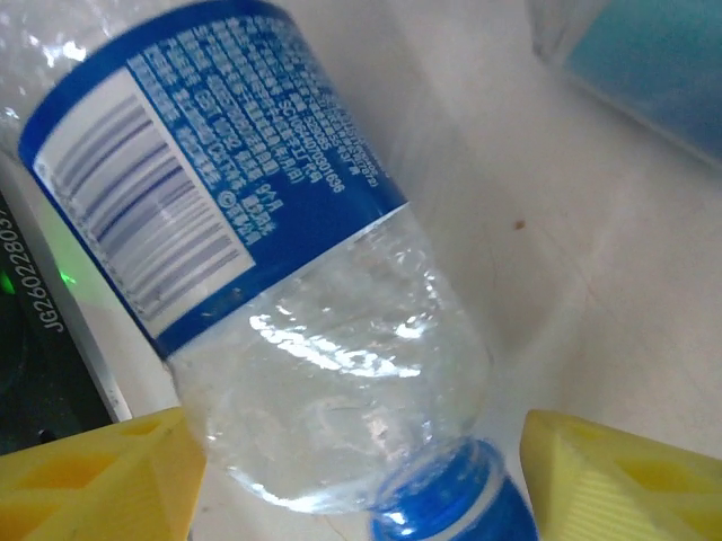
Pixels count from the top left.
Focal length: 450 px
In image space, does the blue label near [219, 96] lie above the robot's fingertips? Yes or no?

Yes.

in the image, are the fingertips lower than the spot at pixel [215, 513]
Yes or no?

No.

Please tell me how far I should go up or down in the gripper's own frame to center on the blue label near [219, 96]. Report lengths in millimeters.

66 millimeters up.

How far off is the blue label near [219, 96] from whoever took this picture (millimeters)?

68 millimeters.

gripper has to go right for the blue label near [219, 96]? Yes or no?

No.

